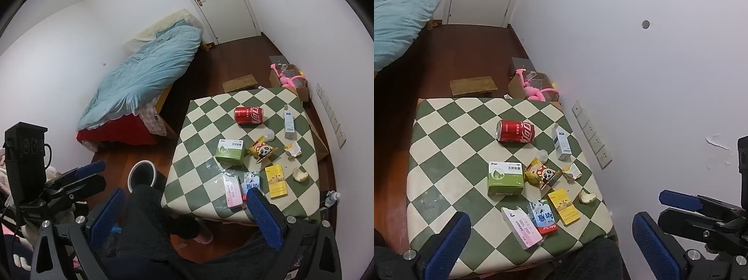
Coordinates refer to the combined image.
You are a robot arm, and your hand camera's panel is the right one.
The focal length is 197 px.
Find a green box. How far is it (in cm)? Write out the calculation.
Position in the image: (505, 179)
Opposite edges: (487, 178), (523, 179)
Size in pixels = √((523 - 487)² + (179 - 178)²) = 36 px
True size ≈ 8.8 cm
Distance from the camera = focal length × true size / size in pixels = 197 × 8.8 / 36 = 48.2 cm
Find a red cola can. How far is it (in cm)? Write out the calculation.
Position in the image: (516, 131)
Opposite edges: (496, 130), (535, 133)
Size in pixels = √((535 - 496)² + (133 - 130)²) = 39 px
True size ≈ 11.7 cm
Distance from the camera = focal length × true size / size in pixels = 197 × 11.7 / 39 = 59.1 cm
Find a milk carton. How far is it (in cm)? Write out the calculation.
Position in the image: (544, 216)
Opposite edges: (531, 220), (552, 212)
Size in pixels = √((552 - 531)² + (220 - 212)²) = 22 px
True size ≈ 5.6 cm
Distance from the camera = focal length × true size / size in pixels = 197 × 5.6 / 22 = 50.1 cm
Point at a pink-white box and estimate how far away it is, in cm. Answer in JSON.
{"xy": [521, 227], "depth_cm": 43.4}
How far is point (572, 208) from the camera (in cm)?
54.0
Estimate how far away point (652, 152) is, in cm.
75.2
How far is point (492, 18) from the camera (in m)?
2.10
